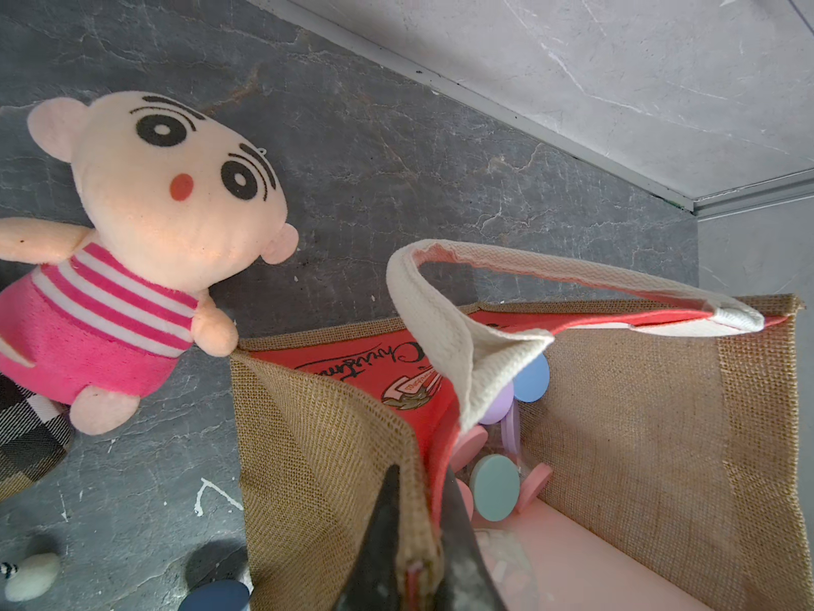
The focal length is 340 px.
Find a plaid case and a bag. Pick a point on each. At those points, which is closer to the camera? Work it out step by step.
Plaid case: pixel (19, 452), depth: about 19.2 cm
Bag: pixel (660, 427), depth: about 21.9 cm
Depths: 19.2 < 21.9
Closer to the camera: plaid case
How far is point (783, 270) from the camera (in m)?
0.575
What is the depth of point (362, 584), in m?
0.060
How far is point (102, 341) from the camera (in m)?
0.185
